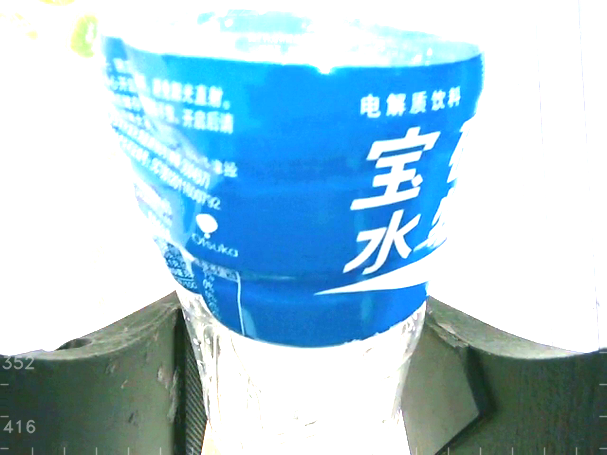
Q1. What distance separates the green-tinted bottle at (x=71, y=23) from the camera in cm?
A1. 32.1

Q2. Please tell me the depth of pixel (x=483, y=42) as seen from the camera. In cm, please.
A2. 29.4

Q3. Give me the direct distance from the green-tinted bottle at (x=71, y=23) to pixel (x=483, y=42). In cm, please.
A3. 34.9

